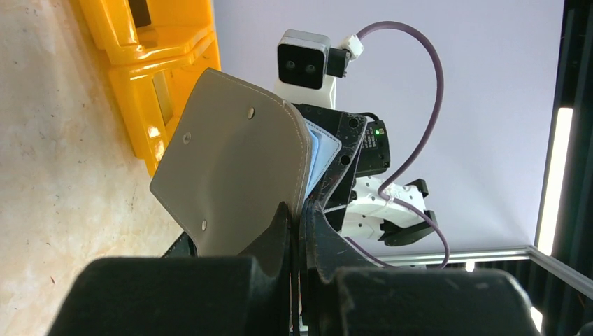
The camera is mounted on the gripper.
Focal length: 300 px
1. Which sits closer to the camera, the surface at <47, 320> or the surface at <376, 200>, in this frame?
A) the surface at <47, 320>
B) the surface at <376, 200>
A
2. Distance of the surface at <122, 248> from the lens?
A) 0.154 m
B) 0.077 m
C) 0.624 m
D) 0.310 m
D
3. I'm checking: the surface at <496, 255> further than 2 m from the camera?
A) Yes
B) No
B
